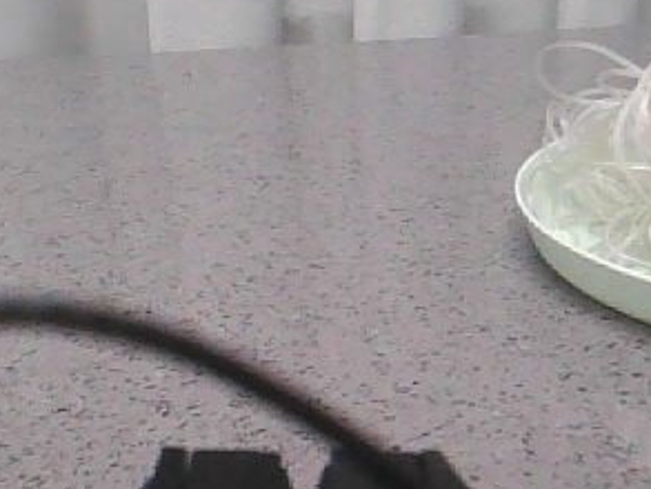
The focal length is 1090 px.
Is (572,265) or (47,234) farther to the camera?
(47,234)

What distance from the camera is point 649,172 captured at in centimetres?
35.0

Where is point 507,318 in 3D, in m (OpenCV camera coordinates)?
(0.056, 0.023, 0.336)

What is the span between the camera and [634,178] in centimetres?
35.9

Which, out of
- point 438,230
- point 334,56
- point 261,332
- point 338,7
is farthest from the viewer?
point 338,7

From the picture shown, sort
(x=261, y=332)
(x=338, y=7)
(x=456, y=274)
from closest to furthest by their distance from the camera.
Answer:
(x=261, y=332) → (x=456, y=274) → (x=338, y=7)

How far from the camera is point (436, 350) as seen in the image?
0.320 meters

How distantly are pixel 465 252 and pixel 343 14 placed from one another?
384mm

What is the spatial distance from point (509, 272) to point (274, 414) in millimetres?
114

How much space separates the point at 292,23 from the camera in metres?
0.740

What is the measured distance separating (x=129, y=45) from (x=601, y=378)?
1.663 ft

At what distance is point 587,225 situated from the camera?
0.392 meters

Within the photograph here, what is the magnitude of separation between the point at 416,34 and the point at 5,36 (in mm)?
264

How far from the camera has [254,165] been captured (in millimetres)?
483

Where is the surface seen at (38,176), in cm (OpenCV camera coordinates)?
(-12.8, -3.0, 48.5)

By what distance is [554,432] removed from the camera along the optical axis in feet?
0.908

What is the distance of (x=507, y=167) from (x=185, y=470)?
1.213ft

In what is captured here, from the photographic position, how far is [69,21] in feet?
2.393

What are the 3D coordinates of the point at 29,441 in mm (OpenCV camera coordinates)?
(-78, 52, 286)

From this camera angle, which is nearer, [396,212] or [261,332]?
[261,332]

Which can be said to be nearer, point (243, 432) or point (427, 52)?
point (243, 432)

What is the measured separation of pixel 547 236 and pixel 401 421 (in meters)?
0.091

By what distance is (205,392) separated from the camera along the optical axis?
30.4 centimetres
